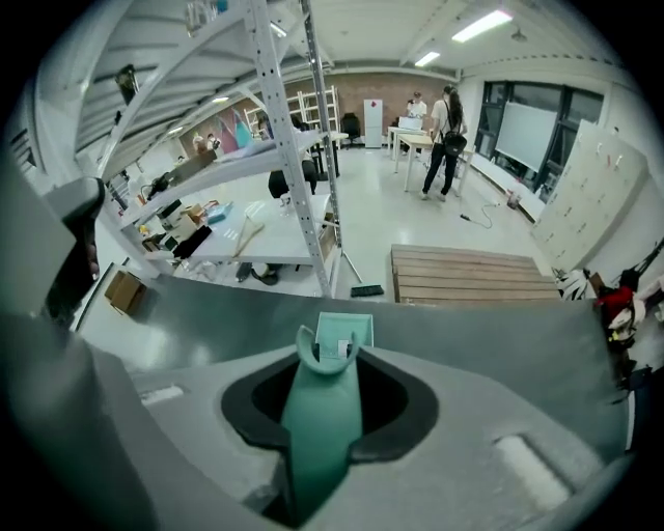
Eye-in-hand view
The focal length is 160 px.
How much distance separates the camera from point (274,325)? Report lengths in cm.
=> 79.0 centimeters
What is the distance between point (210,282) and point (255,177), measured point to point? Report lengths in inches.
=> 119.5 inches
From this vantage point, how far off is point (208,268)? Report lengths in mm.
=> 1248 millimeters
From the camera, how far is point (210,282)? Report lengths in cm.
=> 115.8 centimeters
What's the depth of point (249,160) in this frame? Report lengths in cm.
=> 36.8 centimeters
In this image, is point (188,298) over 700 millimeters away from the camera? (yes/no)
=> yes
